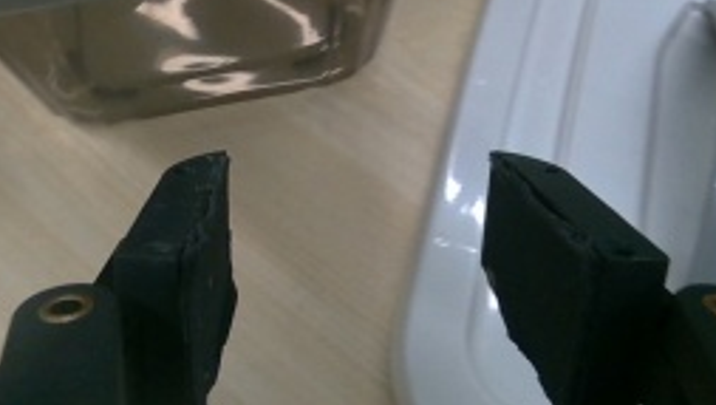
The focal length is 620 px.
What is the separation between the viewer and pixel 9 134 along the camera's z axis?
0.205 meters

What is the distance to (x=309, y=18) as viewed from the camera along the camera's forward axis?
0.576 feet

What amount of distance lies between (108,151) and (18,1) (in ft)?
0.361

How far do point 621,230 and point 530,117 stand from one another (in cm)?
14.7

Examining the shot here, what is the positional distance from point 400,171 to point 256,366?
7.8 centimetres

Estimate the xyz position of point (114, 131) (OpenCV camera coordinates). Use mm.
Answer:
(-86, -25, 208)

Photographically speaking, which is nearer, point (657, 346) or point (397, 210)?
point (657, 346)

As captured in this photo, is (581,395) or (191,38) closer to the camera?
(581,395)

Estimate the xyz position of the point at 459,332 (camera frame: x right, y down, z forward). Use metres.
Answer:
(0.028, 0.036, 0.180)

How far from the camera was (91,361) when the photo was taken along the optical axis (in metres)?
0.059

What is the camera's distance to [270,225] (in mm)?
197

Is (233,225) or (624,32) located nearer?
(233,225)

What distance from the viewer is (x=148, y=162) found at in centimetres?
20.4

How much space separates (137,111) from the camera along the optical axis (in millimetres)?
204

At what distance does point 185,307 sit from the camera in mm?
71

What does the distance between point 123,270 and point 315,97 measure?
0.155 metres

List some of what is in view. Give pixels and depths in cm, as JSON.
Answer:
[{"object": "white lid", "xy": [683, 174], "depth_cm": 21.3}]

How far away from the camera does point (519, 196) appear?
9.1cm
